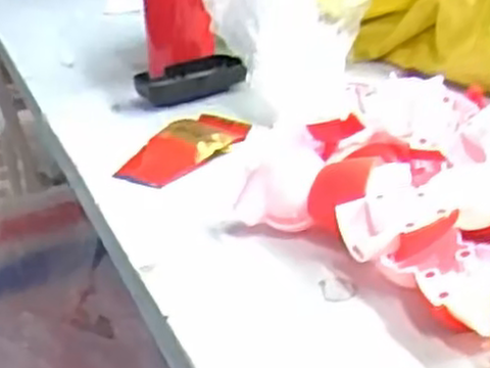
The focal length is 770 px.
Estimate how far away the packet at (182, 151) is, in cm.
61.8
